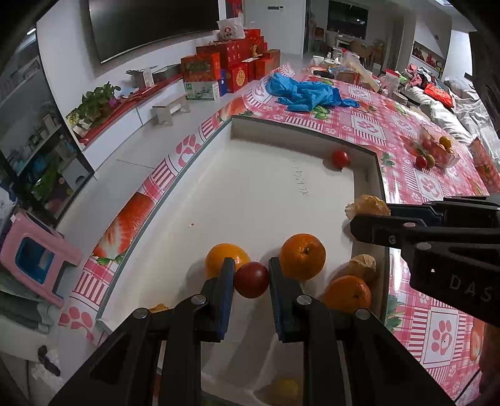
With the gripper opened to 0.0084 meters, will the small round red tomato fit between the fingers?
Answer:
No
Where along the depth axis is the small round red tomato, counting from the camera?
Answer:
It's roughly 0.107 meters from the lens.
